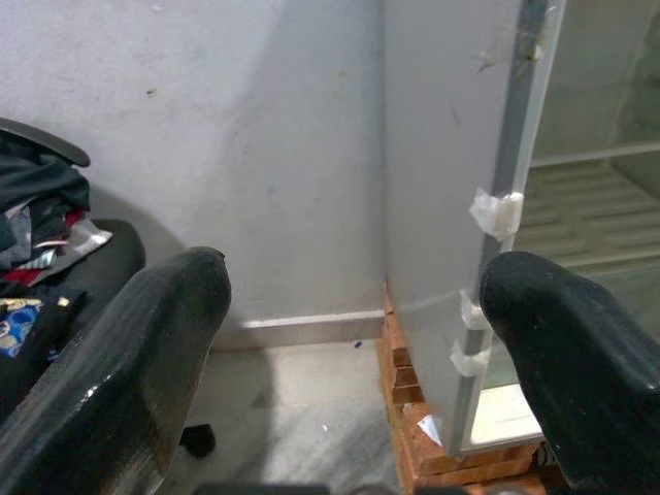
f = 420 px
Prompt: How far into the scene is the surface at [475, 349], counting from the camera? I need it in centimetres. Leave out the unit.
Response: 46.3

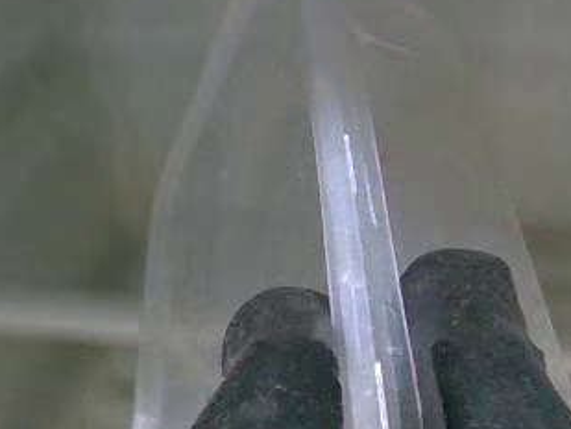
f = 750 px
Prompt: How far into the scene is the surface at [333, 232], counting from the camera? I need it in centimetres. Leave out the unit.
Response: 9.2

